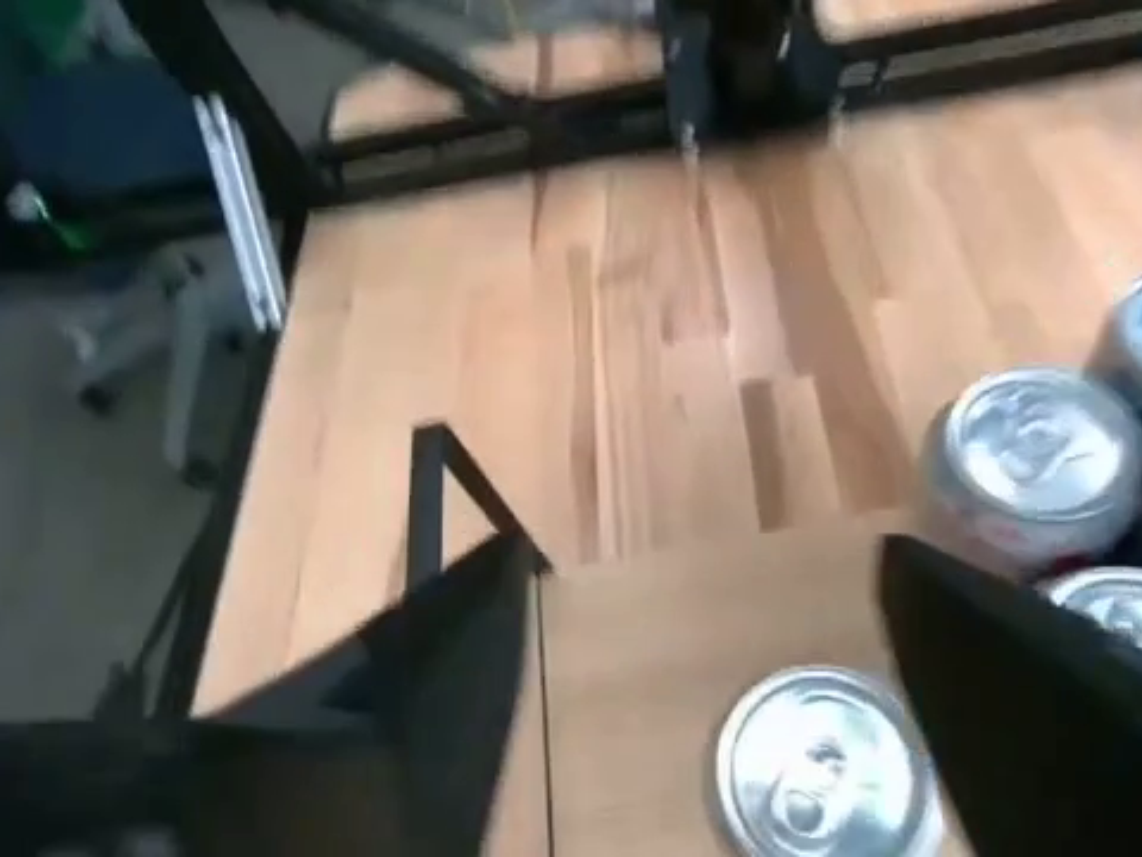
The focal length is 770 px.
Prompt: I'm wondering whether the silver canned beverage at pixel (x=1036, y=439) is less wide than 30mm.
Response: no

